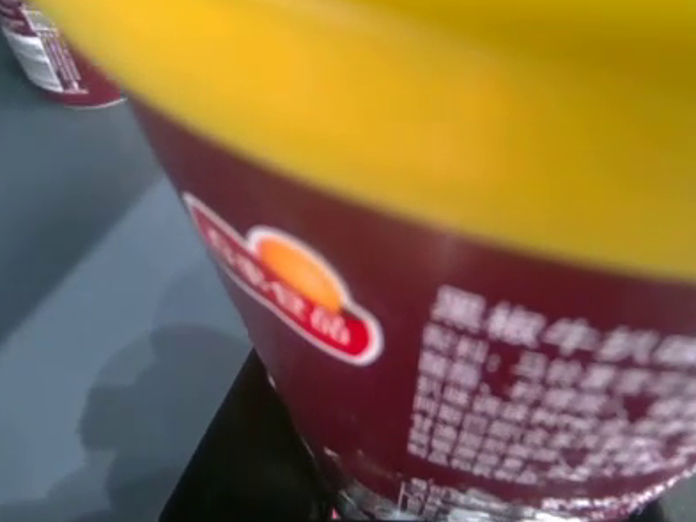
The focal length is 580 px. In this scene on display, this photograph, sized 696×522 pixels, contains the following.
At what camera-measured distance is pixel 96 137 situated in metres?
0.340

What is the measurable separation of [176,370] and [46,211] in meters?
0.113

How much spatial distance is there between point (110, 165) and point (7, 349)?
4.39 inches

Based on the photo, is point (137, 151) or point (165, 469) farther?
point (137, 151)

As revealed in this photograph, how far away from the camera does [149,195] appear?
320 millimetres

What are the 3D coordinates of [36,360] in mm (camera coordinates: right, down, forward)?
(-134, 43, 265)

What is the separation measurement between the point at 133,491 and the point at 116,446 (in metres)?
0.020

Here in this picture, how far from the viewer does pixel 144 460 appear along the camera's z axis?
9.62 inches

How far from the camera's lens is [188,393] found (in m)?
0.261

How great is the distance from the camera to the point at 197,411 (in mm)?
257

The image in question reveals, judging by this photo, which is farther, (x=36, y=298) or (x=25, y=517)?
(x=36, y=298)

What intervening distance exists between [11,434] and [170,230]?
0.115 metres

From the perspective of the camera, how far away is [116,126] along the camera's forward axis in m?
0.346

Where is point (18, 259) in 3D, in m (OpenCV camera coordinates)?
(-0.155, -0.001, 0.292)

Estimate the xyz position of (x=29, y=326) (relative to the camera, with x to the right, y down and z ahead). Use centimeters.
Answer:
(-14.2, 3.0, 27.4)

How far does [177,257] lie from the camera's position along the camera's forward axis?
300mm

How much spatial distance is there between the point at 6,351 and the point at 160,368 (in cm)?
6.6

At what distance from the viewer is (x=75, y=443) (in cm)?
24.6

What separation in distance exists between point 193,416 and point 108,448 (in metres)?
0.035

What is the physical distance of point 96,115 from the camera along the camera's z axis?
1.145 feet
